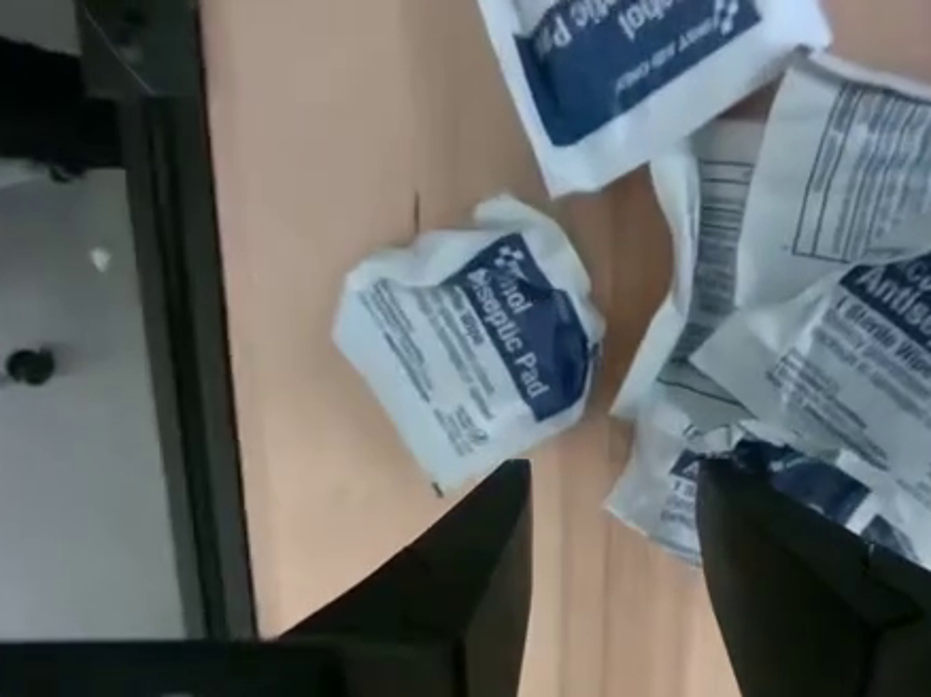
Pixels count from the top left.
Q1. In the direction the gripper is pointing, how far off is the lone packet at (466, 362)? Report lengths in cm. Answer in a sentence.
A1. The gripper's remaining advance to be level with the lone packet at (466, 362) is 2.2 centimetres.

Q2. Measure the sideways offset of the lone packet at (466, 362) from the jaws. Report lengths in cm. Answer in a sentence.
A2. The lateral shift required before the jaws line up with the lone packet at (466, 362) is 2.8 centimetres left.

